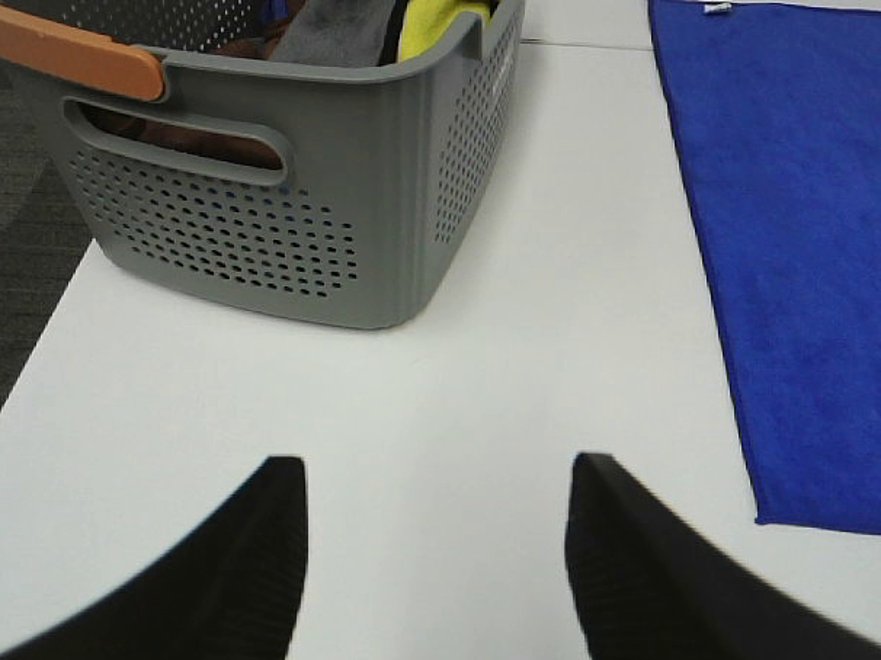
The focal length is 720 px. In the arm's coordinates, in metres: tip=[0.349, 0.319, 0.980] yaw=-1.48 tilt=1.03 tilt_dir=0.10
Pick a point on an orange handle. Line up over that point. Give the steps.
Orange handle: pixel (70, 55)
Going straight down, the gripper lands: below the image
Error right in the image ≈ -0.165 m
Error up in the image ≈ 0.247 m
Image right, in the arm's axes = (cos(yaw), sin(yaw)) = (cos(-1.48), sin(-1.48)) = (0.091, -0.996)
Image up, in the arm's axes = (-sin(yaw), cos(yaw)) = (0.996, 0.091)
Move = error right × image right + error up × image up = -0.165 × (0.091, -0.996) + 0.247 × (0.996, 0.091) = (0.231, 0.187) m
Goal = tip + move = (0.349, 0.319) + (0.231, 0.187) = (0.580, 0.506) m
Distance to move = √(0.231² + 0.187²) = 0.297 m
Lined up already (within 0.02 m)? 0.297 ≥ 0.02, so no
